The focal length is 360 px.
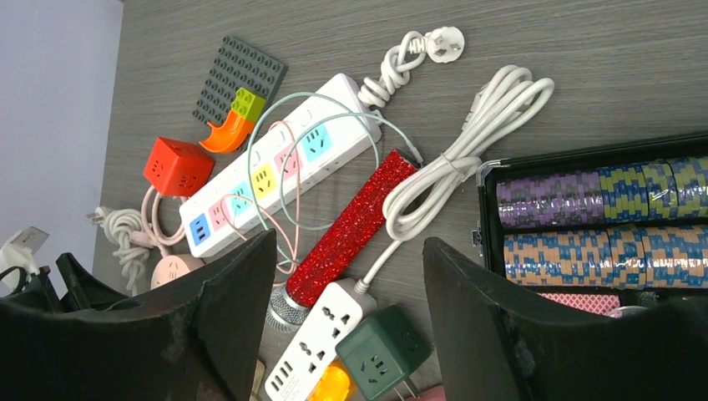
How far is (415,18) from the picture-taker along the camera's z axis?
36.6 centimetres

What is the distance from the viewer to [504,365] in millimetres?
68

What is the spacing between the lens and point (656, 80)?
264 millimetres

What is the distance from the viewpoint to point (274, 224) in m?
0.444

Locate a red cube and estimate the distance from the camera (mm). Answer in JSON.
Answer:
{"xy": [178, 165], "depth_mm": 464}

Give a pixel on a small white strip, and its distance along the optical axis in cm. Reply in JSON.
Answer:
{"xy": [321, 338], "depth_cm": 36.5}

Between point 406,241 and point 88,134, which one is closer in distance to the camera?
point 406,241

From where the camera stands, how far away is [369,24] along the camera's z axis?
0.394m

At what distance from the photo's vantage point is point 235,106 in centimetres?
45.3

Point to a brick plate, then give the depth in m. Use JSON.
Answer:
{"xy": [238, 75], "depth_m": 0.482}

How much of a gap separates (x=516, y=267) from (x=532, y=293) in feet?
0.633

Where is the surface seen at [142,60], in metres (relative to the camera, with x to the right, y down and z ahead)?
(-0.374, -0.247, 0.627)

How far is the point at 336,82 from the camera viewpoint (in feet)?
1.227

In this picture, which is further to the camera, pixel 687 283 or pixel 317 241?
pixel 317 241

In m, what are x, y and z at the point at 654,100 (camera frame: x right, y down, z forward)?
(0.221, -0.075, 0.264)

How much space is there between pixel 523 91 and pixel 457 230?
13.1 cm

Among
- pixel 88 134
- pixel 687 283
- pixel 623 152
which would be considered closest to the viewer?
pixel 687 283

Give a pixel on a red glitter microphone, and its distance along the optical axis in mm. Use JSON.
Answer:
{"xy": [351, 230], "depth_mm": 348}

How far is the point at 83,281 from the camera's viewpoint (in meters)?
0.450

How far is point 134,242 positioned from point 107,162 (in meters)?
0.214

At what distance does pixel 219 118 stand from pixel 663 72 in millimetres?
474

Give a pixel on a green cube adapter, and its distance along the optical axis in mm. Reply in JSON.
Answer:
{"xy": [383, 354], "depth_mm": 300}
